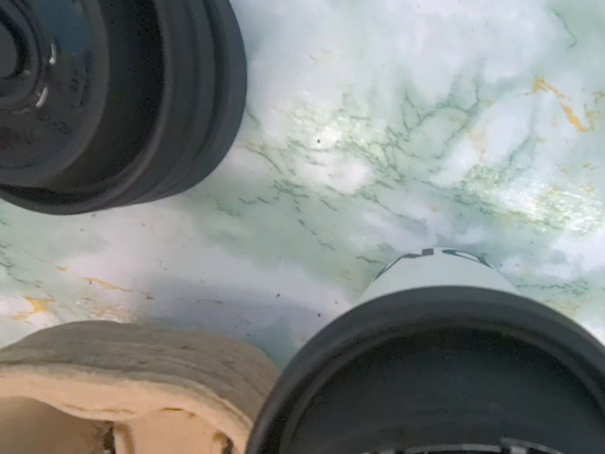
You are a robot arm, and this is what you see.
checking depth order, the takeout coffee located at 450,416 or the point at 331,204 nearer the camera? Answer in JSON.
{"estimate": "takeout coffee located at 450,416"}

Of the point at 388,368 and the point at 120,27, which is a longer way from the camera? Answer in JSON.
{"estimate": "point at 120,27"}

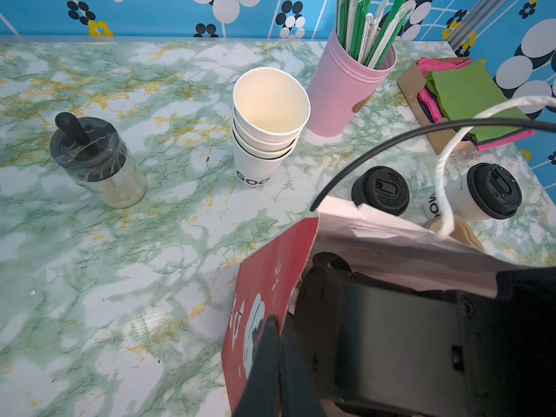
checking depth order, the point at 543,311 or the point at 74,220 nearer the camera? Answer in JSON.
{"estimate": "point at 543,311"}

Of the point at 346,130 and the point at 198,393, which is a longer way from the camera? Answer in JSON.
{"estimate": "point at 346,130"}

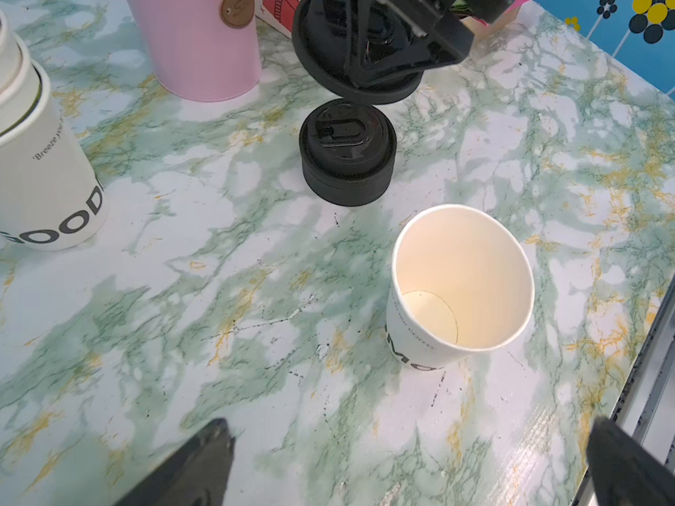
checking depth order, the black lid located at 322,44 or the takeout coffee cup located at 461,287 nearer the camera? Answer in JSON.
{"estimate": "black lid"}

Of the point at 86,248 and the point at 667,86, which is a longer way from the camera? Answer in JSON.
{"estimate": "point at 667,86"}

